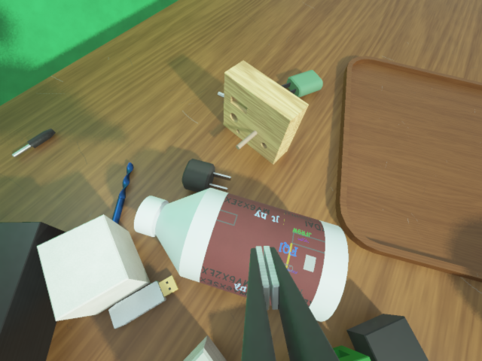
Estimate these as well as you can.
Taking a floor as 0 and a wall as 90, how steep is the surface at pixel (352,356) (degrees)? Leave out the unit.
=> 89
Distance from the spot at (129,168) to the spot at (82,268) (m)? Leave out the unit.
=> 0.111
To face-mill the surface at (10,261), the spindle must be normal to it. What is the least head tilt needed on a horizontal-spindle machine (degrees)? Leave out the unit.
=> 90
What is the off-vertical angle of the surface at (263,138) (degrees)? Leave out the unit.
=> 0
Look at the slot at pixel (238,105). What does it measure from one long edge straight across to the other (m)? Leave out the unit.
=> 0.010
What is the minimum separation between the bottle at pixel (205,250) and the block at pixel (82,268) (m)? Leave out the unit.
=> 0.012
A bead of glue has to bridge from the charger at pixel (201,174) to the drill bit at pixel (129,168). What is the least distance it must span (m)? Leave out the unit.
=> 0.055
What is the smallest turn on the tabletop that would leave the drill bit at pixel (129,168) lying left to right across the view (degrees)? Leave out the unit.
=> 89
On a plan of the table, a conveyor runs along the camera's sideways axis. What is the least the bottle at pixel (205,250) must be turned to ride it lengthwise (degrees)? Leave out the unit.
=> 16
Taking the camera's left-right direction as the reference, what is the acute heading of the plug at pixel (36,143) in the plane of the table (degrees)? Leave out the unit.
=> 52
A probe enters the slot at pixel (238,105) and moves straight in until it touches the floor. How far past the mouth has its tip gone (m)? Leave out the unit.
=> 0.005
